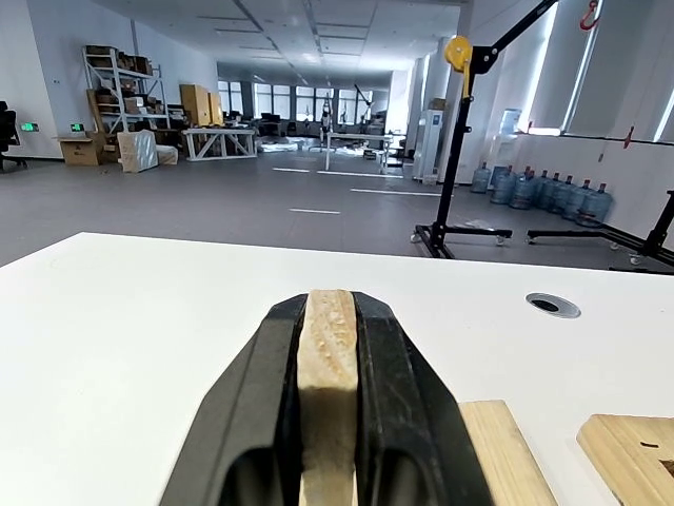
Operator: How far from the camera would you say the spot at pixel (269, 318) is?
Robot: around 3 inches
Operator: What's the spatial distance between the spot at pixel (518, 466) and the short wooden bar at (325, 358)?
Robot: around 7 inches
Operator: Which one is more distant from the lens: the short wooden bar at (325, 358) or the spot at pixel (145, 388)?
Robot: the spot at pixel (145, 388)
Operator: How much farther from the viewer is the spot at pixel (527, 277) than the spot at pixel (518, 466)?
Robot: around 11 inches
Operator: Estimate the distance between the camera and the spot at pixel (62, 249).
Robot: around 19 inches
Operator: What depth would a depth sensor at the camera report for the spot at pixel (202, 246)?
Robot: around 20 inches
